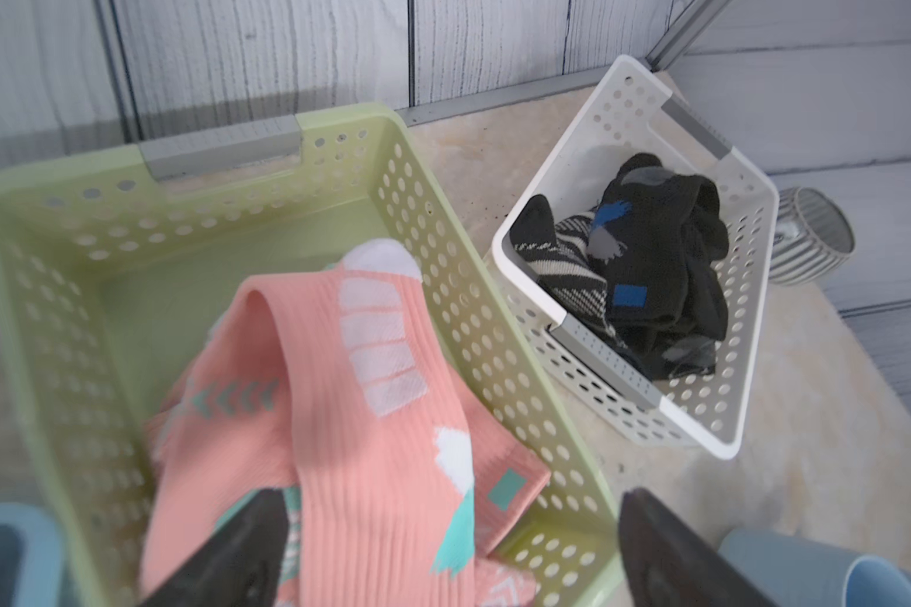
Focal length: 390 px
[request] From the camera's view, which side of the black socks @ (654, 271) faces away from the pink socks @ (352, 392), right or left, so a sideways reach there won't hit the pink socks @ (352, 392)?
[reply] Right
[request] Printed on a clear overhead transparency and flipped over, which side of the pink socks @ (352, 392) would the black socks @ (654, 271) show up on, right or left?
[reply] Left
